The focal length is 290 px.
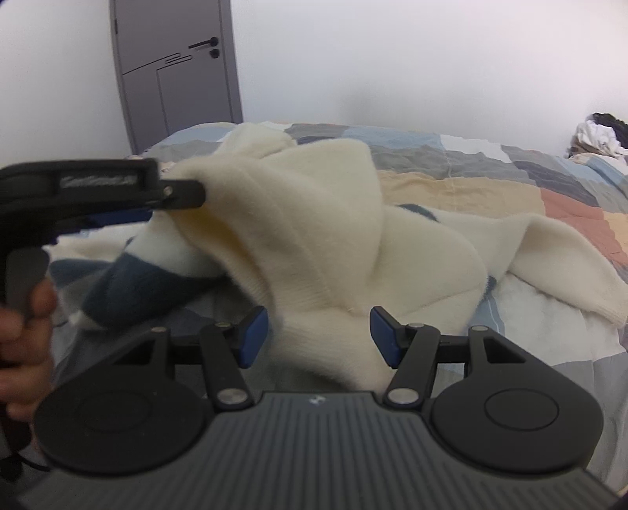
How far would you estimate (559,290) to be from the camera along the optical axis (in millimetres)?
255

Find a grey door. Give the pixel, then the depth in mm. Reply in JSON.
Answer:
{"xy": [177, 71], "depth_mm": 1259}

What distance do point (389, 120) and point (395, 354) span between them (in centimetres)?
123.9

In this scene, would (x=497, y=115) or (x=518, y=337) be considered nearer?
(x=518, y=337)

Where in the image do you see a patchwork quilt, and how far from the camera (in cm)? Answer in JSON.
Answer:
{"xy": [471, 184], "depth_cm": 47.1}

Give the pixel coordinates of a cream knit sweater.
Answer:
(314, 220)

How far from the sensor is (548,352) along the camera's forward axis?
202 millimetres

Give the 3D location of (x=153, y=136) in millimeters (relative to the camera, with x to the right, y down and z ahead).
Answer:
(-1057, -696, 1558)

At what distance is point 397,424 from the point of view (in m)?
0.048

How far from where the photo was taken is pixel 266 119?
1.316 metres

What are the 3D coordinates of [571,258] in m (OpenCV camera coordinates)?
(0.312, 0.015, 0.267)

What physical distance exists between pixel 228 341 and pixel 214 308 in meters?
0.186

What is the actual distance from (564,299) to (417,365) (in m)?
0.306

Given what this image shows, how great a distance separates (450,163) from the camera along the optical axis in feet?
1.789

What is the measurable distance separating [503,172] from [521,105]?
76.1 cm

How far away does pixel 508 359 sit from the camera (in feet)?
0.235

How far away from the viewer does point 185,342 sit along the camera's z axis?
3.43 inches

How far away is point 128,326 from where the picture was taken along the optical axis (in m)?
0.237

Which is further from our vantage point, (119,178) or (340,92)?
(340,92)

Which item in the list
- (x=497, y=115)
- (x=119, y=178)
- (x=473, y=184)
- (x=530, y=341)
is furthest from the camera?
(x=497, y=115)
